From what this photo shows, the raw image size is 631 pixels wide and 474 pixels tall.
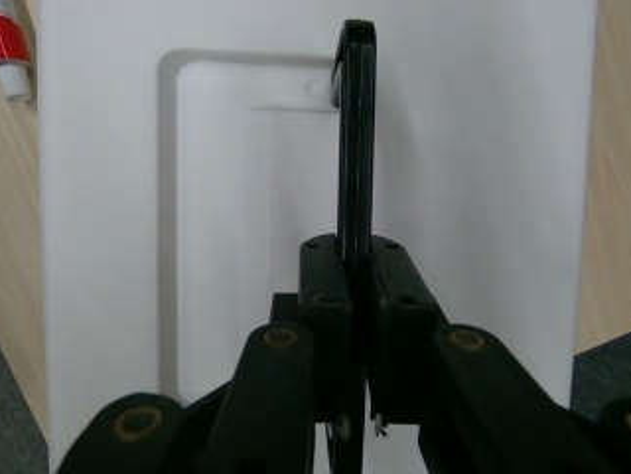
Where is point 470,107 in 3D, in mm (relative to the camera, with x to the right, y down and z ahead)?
(60, -50, 166)

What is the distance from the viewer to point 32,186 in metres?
0.256

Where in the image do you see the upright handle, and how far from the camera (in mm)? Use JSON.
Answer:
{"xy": [357, 149], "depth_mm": 90}

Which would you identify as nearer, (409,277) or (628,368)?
(409,277)

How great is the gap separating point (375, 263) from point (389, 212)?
0.080 metres

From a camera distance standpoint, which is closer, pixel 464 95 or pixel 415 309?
pixel 415 309

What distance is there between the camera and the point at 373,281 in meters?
0.088

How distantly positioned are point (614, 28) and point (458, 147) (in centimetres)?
23.1

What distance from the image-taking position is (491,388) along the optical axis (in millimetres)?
59

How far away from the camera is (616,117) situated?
31.0 cm

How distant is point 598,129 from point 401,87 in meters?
0.225

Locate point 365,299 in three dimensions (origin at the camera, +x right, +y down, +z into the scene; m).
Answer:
(0.011, 0.013, 0.092)

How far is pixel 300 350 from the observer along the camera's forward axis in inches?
2.67

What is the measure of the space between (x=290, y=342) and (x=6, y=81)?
0.254 metres

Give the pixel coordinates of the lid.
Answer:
(480, 149)

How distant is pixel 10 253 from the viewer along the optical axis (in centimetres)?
25.8

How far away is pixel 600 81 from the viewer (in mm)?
305

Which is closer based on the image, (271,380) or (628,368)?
(271,380)

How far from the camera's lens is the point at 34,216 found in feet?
0.846
